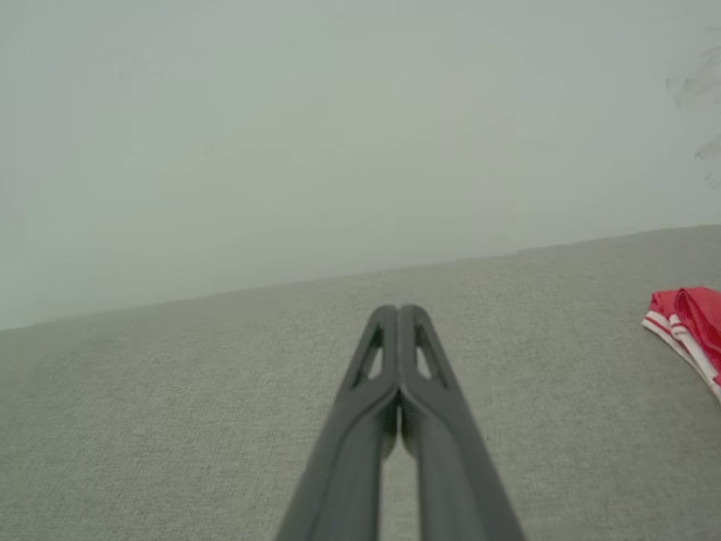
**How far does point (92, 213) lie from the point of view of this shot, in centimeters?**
73.7 cm.

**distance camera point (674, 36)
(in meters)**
0.518 m.

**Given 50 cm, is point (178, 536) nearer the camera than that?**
Yes.

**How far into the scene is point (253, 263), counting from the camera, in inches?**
28.8 in.

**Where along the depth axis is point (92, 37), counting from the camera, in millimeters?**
624 mm.

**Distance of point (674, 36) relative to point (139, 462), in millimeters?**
681 mm.

